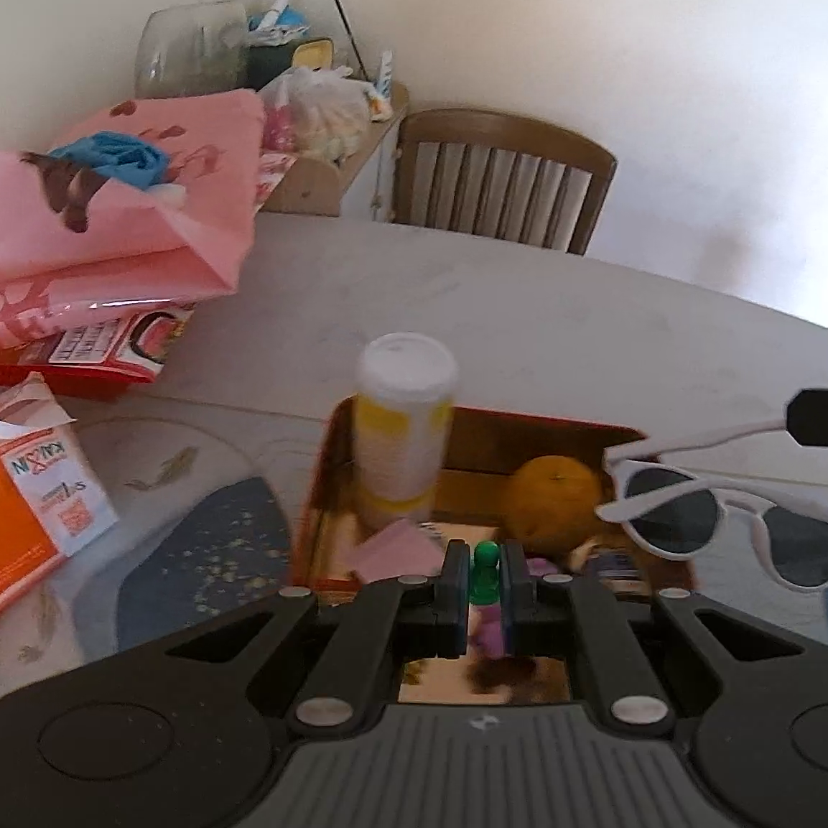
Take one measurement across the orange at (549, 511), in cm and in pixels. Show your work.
Real size ~ 5.2 cm
Edge pixels: (545, 555), (556, 455)
Apparent size = sqrt((556 - 545)**2 + (555 - 455)**2) = 101 px
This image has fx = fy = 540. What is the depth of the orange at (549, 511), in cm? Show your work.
Depth = focal length * real size / apparent size = 540 * 5.2 / 101 = 27.8 cm
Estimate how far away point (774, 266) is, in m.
1.241
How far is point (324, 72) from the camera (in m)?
0.562
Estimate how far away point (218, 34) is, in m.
0.522
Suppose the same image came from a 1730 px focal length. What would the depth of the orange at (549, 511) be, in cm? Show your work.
Depth = focal length * real size / apparent size = 1730 * 5.2 / 101 = 89.1 cm
